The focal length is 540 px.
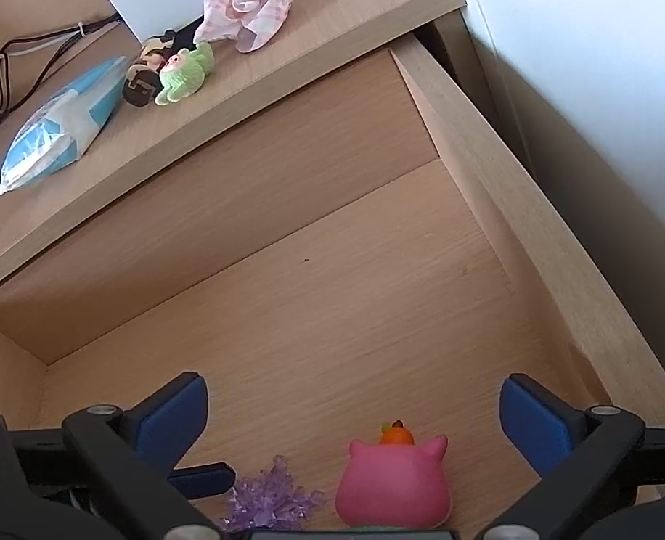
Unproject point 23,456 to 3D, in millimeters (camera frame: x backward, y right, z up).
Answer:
(-76, -52, -31)

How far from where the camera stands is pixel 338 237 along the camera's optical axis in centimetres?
35.4

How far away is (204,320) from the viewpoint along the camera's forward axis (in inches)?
14.44

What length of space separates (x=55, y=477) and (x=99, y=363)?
0.350m

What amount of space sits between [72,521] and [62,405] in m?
0.389

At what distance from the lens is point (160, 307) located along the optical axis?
398 mm

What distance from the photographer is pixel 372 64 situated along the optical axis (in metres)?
0.308

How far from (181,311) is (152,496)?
329mm

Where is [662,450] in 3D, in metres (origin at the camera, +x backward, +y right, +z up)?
(-0.075, 0.055, -0.030)

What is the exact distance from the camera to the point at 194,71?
12.67 inches

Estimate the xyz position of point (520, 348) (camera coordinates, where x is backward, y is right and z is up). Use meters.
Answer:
(-0.249, 0.091, -0.038)

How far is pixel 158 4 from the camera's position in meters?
0.349

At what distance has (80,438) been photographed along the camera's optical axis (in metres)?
0.079

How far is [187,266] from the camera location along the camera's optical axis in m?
0.380

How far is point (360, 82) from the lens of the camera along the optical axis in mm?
313
